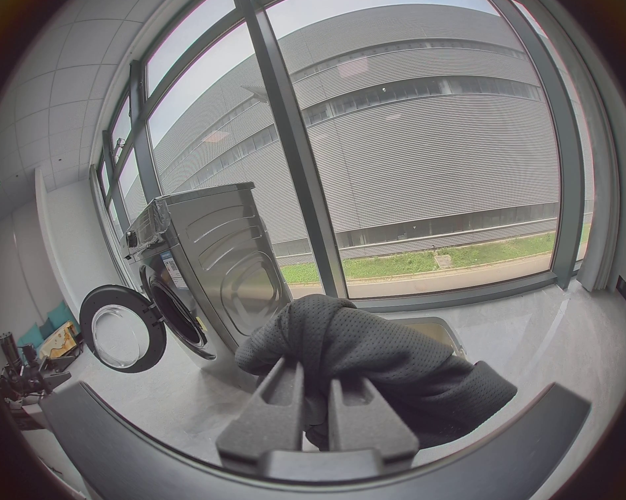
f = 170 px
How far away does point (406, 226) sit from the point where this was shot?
75.4 centimetres
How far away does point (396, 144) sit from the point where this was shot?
62.0 centimetres
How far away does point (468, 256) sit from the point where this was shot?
69.8 centimetres
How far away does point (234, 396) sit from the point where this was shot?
61.1 centimetres
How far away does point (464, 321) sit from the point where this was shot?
64.4 centimetres
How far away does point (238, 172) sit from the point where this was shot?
91.1 centimetres
